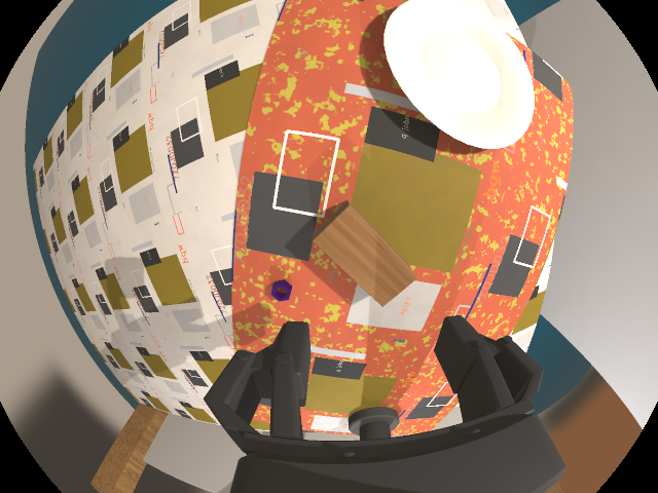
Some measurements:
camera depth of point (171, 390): 336 millimetres
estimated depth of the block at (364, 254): 185 millimetres
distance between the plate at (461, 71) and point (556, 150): 170 millimetres
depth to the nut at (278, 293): 231 millimetres
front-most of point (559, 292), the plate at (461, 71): The plate at (461, 71)
